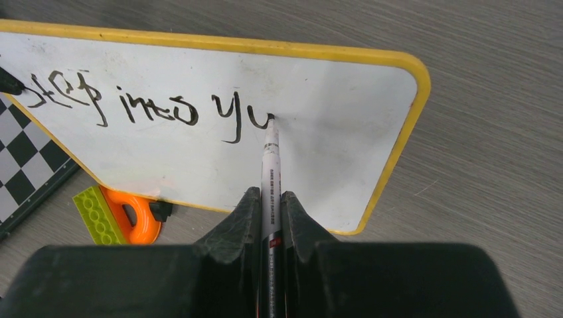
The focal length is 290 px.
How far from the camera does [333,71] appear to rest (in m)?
0.142

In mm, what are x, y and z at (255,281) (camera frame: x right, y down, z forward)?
(-8, 40, 96)

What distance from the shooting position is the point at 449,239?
0.302 m

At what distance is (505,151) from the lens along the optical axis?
0.288 m

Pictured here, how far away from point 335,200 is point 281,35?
0.198m

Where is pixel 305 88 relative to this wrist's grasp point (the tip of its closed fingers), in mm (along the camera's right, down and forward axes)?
(18, -58, 4)

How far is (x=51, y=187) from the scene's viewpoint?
1.177 ft

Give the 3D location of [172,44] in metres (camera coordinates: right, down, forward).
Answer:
(-0.055, -0.062, 0.149)

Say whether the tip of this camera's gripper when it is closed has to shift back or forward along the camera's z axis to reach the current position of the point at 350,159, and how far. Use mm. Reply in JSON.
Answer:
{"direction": "forward", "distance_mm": 44}

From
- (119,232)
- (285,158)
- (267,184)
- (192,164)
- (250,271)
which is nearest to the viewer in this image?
(250,271)

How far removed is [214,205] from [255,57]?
20.2cm

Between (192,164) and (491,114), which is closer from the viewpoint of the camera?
(192,164)

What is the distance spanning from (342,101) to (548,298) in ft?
1.055

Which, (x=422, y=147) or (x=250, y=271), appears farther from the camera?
(x=422, y=147)

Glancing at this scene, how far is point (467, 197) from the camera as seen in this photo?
0.297m

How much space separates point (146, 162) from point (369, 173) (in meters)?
0.198

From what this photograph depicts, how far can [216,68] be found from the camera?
0.514ft

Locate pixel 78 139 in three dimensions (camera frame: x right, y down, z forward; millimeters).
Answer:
(-183, -21, 260)

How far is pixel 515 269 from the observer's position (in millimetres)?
292

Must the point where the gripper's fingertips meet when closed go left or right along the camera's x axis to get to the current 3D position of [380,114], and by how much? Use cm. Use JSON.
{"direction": "right", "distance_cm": 5.9}

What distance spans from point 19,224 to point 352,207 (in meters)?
0.432

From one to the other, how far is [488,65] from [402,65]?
0.741ft

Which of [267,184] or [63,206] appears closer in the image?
[267,184]

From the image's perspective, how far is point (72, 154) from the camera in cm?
28.9

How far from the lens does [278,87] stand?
0.158 metres

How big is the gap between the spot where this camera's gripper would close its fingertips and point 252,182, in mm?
104

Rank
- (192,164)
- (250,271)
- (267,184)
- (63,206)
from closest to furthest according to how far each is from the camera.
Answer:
1. (250,271)
2. (267,184)
3. (192,164)
4. (63,206)
